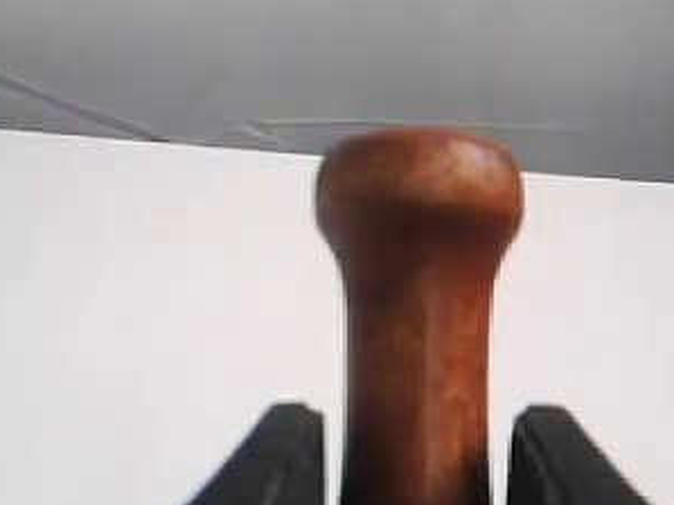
How far away does the spot at column 118, row 179 sit from the point where this was shot? In m, please. Round it. Tell me briefly.
Answer:
Roughly 0.53 m from the viewpoint.
Tell me the distance from the viewpoint to the pestle at column 420, row 213. In m, please. Round it. Answer in a sentence.
Answer:
That's 0.11 m.
Give the 3D distance separating the pestle at column 420, row 213 and the spot at column 244, row 172. In m, please. Round it. Tell me briefly.
Answer:
Best guess: 0.44 m.
The spot at column 384, row 492 closer than the spot at column 57, row 447? Write 1 for yes and 0 for no.
Answer:
1
Distance of the spot at column 244, row 172 from the lens? In m, please. Round it. Tell me briefly.
Answer:
Close to 0.55 m.
Can you tell me which is farther away, the spot at column 312, row 364 or the spot at column 30, row 490? Answer in a sentence.
Answer:
The spot at column 312, row 364 is farther.
Tell me how far it is between the spot at column 30, row 490 and the spot at column 118, row 179. In m, please. Round it. Tell me briefly.
Answer:
Estimated: 0.22 m.
Tell me the distance between the camera and the spot at column 231, row 436. In m, please. Round it. Tell me briefly.
Answer:
Around 0.37 m.
